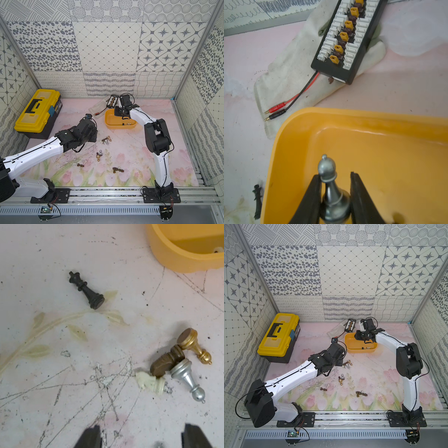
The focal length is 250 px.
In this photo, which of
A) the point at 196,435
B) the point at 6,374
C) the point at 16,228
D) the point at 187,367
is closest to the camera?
the point at 196,435

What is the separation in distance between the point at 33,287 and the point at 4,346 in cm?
6.3

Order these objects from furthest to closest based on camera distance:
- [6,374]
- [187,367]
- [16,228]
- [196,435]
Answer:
[16,228] → [6,374] → [187,367] → [196,435]

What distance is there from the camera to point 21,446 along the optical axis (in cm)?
25.7

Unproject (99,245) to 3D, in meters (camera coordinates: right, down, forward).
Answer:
(-0.014, -0.101, 0.286)

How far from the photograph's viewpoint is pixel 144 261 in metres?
0.283

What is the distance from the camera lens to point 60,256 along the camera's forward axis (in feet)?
0.932

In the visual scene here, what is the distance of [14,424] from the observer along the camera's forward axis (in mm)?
260

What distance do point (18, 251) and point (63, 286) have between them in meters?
0.064

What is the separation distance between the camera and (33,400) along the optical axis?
0.262 metres

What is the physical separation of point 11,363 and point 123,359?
4.43 inches

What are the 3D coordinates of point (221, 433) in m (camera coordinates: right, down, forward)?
(0.114, 0.093, 0.256)

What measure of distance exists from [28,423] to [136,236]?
0.220m

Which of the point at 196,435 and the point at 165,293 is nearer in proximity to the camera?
the point at 196,435

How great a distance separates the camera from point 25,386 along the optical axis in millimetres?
264

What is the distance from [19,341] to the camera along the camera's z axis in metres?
0.271

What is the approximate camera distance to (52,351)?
269 mm

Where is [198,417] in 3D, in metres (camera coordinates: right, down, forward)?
(0.091, 0.078, 0.258)

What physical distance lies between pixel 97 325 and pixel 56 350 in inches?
1.91

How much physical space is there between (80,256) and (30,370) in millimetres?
126

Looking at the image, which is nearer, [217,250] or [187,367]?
[187,367]

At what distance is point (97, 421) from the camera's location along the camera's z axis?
25.9 cm

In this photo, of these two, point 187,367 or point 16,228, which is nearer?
point 187,367
